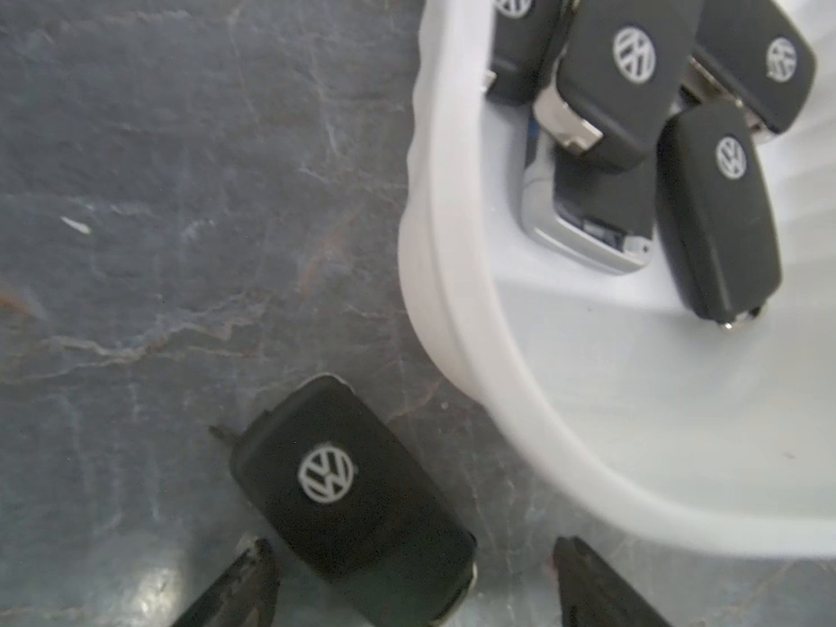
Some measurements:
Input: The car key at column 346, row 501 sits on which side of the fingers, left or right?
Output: The car key at column 346, row 501? left.
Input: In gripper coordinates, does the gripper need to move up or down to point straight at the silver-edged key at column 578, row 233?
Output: Move the gripper up.
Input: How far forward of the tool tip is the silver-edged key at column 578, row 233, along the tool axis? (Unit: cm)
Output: Roughly 4.3 cm.
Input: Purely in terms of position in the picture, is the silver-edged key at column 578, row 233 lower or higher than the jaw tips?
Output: The silver-edged key at column 578, row 233 is higher in the picture.
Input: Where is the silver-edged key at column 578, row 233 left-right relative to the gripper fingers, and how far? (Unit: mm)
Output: Best guess: 45 mm right.
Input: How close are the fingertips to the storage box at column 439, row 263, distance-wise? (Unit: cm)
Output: 7.9 cm in a straight line.
